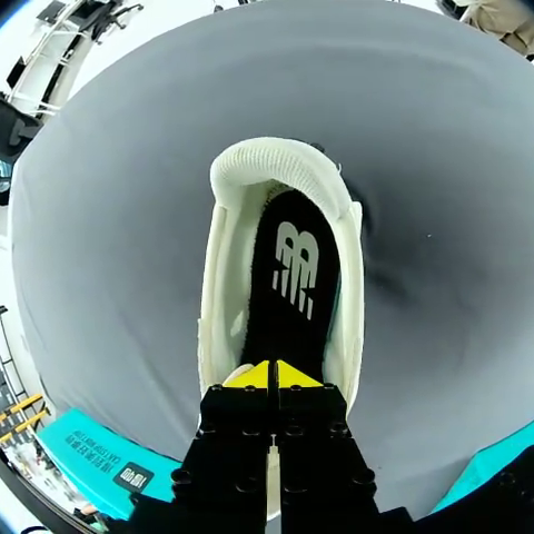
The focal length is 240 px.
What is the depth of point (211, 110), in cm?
18.1
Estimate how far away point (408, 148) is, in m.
0.154
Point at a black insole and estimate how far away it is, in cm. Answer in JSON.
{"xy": [296, 261], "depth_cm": 14.1}
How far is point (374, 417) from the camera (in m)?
0.188
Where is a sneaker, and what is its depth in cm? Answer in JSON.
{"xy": [282, 288], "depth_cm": 14.1}
